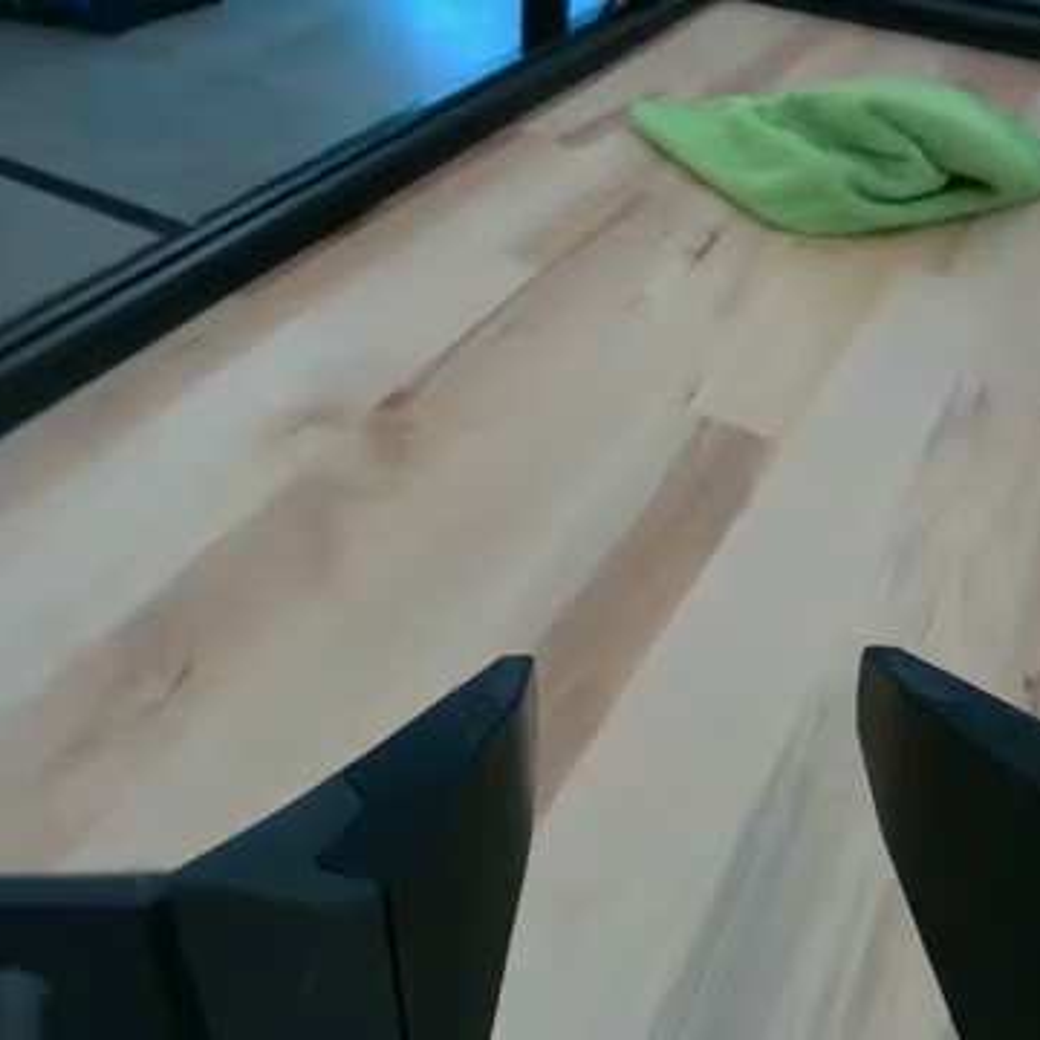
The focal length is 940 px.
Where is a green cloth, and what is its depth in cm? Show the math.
Position in the image: (876, 154)
Edges: (841, 85), (854, 232)
Apparent size = √((854 − 841)² + (232 − 85)²) = 148 px
Physical size ≈ 6.6 cm
Distance = focal length × physical size ÷ apparent size = 940 × 6.6 ÷ 148 = 41.9 cm
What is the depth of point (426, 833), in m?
0.065
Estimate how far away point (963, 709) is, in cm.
8.8
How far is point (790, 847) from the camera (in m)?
0.221
